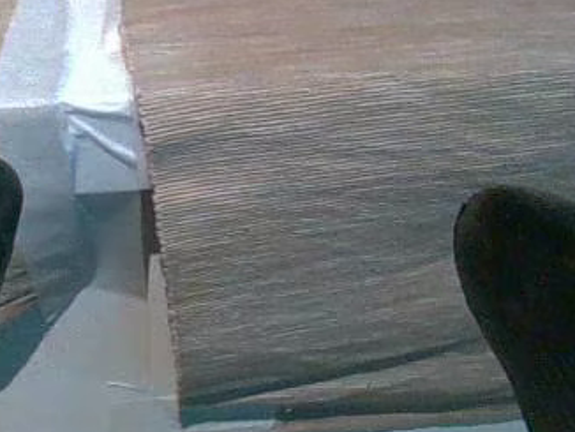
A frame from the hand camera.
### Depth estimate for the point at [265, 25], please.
268 millimetres, roughly.

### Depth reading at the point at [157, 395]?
The depth is 315 millimetres.

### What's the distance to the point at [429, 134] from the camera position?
Around 239 millimetres.

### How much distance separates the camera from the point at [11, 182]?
Roughly 95 millimetres from the viewpoint.

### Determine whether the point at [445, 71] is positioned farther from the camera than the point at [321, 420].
nope

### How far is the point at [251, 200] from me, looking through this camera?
It's 234 millimetres away.

